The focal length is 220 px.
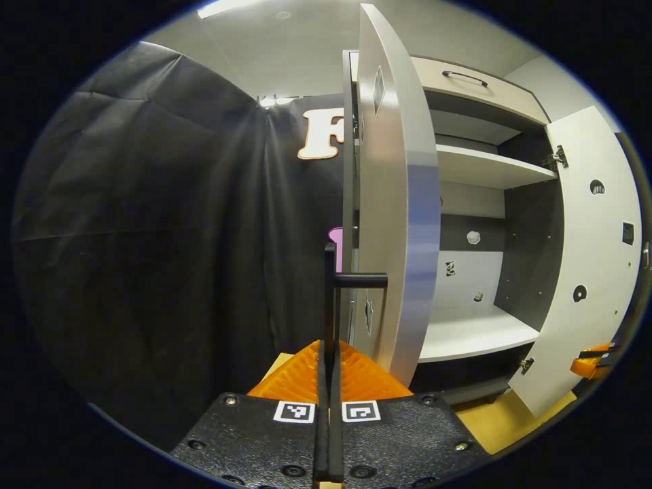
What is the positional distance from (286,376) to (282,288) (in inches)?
12.50

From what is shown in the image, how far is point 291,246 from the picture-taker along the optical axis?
0.386 metres

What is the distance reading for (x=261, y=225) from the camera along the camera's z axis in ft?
1.274

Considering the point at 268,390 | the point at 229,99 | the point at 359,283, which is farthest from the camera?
the point at 229,99

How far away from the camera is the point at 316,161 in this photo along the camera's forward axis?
370 mm

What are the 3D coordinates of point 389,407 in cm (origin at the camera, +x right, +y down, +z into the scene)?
(2.2, 6.4, 5.2)

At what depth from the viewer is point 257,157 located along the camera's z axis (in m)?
0.378

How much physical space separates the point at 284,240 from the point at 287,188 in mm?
109

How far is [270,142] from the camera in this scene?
1.267ft

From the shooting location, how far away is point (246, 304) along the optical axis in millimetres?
367

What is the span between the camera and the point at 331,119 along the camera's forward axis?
35.2 centimetres

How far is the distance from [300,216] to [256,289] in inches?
6.80

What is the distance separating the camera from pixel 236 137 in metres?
0.340

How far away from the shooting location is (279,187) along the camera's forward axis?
38.4 centimetres

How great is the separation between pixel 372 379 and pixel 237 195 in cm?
36.9

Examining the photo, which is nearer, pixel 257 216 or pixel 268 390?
pixel 268 390

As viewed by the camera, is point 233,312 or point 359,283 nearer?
point 359,283

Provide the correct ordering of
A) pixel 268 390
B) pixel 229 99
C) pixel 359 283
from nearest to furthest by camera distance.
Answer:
pixel 268 390 → pixel 359 283 → pixel 229 99

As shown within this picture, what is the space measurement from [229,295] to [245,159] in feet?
0.929

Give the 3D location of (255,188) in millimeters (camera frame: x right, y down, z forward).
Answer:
(-132, -118, 377)

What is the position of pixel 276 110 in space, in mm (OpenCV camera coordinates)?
(-110, -334, 382)

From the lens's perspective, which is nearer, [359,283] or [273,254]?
[359,283]

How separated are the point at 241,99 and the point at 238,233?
1.026 feet
